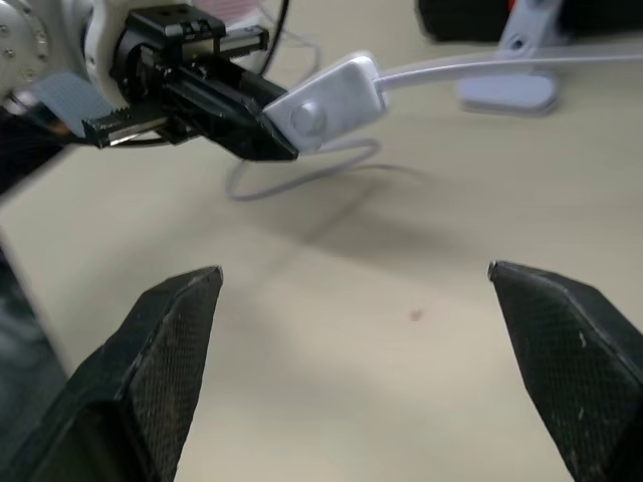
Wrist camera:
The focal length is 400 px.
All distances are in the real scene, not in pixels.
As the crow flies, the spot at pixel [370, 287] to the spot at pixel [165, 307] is 18 centimetres.
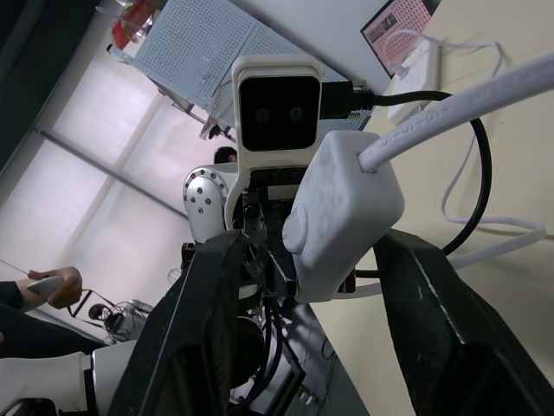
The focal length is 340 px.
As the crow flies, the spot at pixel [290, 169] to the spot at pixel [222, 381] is 15 centimetres.
